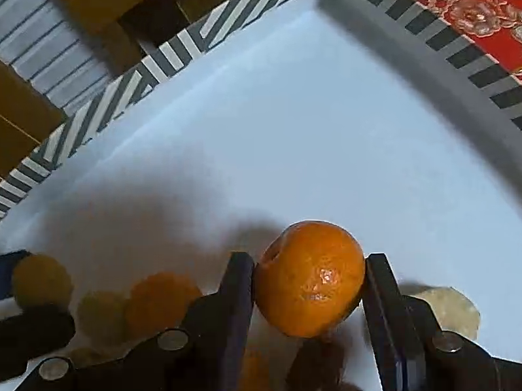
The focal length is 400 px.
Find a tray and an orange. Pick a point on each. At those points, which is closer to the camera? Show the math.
Tray: pixel (319, 97), depth ≈ 18.7 cm
Orange: pixel (312, 271), depth ≈ 10.4 cm
Compare the depths: 10.4 < 18.7
Answer: orange
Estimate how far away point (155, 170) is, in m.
0.190
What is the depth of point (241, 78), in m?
0.201
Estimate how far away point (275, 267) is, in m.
0.108
